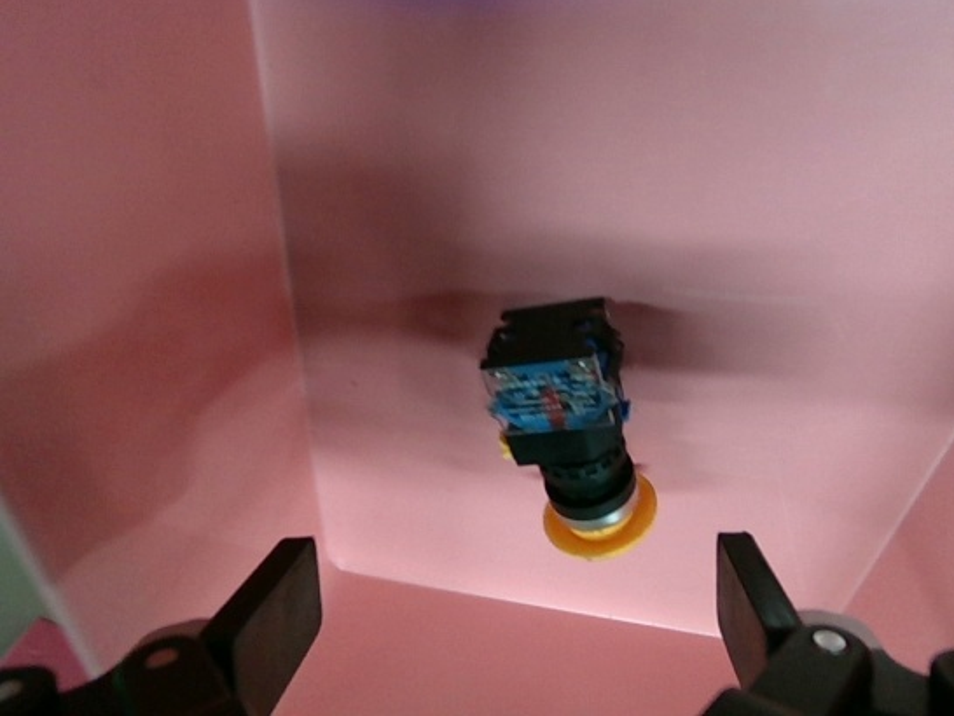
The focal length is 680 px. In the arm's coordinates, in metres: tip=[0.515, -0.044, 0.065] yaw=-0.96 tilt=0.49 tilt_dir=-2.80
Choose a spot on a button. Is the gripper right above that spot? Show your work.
Button: at (563, 423)
Spot straight below the gripper: (541, 437)
Error right in the picture ≈ 0.007 m
Error up in the picture ≈ 0.006 m
Picture right, in the arm's axes = (cos(yaw), sin(yaw)) = (cos(-0.96), sin(-0.96)) = (0.574, -0.819)
Picture up, in the arm's axes = (-sin(yaw), cos(yaw)) = (0.819, 0.574)
Move = error right × picture right + error up × picture up = 0.007 × (0.574, -0.819) + 0.006 × (0.819, 0.574) = (0.009, -0.002) m
New position = tip + move = (0.515, -0.044) + (0.009, -0.002) = (0.524, -0.046) m
Length of the move = √(0.009² + (-0.002)²) = 0.009 m
Lined up (within 0.02 m)? 0.009 < 0.02, so yes
